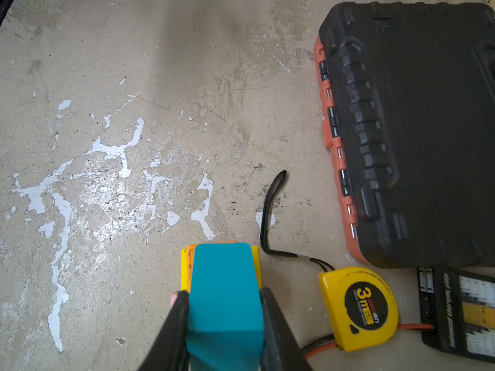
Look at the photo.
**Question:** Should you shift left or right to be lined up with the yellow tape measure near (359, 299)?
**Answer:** right

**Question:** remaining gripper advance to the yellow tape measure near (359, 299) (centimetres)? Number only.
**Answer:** 5.5

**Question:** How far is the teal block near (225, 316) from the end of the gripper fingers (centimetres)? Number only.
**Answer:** 1.7

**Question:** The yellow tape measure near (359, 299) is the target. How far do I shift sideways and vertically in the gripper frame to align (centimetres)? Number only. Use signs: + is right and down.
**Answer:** [12.1, 7.5]

